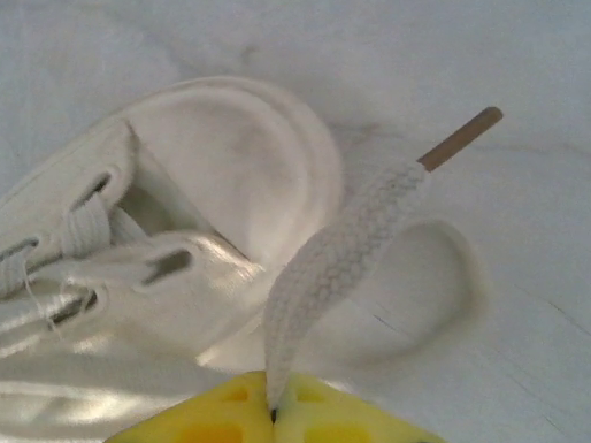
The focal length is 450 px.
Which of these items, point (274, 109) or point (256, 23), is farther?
point (256, 23)

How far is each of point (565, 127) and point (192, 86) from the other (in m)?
0.147

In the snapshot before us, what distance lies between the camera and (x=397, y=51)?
0.635 ft

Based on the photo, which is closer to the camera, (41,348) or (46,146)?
(41,348)

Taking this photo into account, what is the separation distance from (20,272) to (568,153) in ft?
0.659

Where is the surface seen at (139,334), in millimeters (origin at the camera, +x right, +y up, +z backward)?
(-47, -34, -131)

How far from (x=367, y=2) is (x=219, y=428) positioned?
0.184 m

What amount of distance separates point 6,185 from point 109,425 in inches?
4.98

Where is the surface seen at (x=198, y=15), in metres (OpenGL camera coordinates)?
(-0.044, 0.092, -0.200)

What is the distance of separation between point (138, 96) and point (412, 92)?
118 millimetres

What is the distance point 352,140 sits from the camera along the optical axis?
190 millimetres

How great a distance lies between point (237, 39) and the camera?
19.8 cm

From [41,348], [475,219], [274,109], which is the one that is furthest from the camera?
[475,219]

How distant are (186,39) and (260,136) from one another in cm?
8.9

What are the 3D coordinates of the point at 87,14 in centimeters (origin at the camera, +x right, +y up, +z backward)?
(-9.6, 9.6, -20.3)

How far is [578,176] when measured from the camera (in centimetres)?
18.4

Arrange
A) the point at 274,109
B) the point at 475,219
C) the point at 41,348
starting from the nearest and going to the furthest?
the point at 41,348
the point at 274,109
the point at 475,219

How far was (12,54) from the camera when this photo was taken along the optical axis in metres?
0.203

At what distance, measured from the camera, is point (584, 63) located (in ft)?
0.620

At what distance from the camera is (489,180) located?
0.609 ft

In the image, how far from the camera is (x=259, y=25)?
0.198m

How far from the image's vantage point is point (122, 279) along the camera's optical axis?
0.129m

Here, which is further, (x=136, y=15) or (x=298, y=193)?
(x=136, y=15)
